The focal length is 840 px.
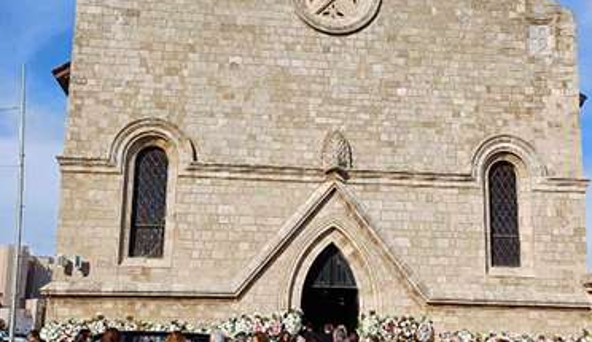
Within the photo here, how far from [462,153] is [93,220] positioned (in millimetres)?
8967

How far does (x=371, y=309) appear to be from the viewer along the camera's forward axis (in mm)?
19348

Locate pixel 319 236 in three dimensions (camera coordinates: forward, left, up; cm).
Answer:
(1948, -54, -151)

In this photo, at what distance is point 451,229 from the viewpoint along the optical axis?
20.3 meters

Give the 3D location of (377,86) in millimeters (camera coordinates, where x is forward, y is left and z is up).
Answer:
(20869, -2038, 2097)

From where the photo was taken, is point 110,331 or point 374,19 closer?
point 110,331

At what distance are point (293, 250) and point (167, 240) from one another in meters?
2.94

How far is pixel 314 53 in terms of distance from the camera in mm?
20911

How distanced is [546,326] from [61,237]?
11.5 metres

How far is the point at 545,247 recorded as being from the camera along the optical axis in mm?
20399

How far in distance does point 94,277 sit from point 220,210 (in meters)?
3.19

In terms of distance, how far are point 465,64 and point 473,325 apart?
654 centimetres

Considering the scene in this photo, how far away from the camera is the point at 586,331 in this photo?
784 inches

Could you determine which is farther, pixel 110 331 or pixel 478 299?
pixel 478 299

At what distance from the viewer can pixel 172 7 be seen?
20.6 m

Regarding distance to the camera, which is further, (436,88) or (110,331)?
(436,88)

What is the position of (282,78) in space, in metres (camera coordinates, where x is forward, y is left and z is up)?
(20.61, 0.33, 2.26)

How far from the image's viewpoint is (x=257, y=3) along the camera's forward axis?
20.9 meters

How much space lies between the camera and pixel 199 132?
2008 centimetres

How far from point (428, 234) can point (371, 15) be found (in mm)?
5730

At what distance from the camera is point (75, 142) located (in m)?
19.6
